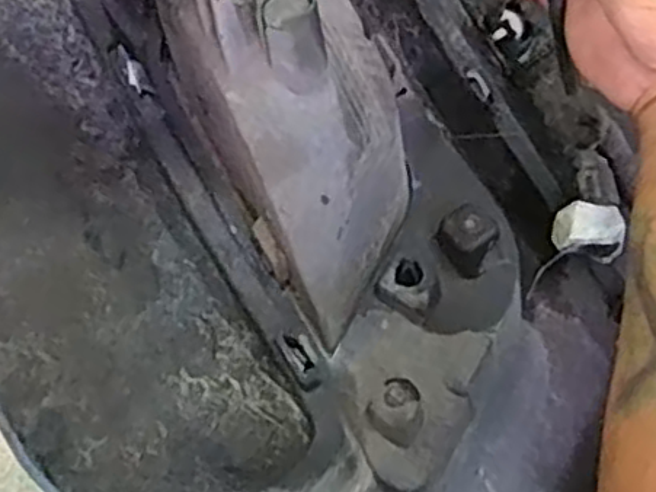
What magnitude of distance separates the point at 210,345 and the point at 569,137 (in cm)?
22.8

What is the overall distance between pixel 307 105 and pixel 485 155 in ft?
0.485

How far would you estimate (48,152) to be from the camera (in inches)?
13.64

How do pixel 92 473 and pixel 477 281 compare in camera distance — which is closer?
pixel 92 473

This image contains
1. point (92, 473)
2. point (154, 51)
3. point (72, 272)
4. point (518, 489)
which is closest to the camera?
point (92, 473)

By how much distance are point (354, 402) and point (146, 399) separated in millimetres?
93

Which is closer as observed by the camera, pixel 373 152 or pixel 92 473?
pixel 92 473

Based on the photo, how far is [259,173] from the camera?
1.094ft

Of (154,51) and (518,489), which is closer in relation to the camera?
(154,51)

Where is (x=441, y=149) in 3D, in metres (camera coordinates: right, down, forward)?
(0.055, -0.047, 0.415)

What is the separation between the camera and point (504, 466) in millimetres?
428

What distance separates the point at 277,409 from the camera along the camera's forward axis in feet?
1.197

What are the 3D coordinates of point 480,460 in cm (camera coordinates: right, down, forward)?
(7.4, 10.4, 42.2)

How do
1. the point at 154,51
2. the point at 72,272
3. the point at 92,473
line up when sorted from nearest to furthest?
the point at 92,473 < the point at 72,272 < the point at 154,51

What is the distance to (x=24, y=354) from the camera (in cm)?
29.3

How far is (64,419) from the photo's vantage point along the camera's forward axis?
0.296 meters

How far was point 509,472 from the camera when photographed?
0.429m

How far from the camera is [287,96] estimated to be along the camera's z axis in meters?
0.321

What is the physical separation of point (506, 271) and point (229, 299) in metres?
0.131

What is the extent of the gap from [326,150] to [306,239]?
0.038m

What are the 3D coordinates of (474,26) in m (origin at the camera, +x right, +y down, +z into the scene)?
(0.078, -0.117, 0.454)

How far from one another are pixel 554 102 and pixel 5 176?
287 millimetres

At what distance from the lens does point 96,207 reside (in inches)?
13.92
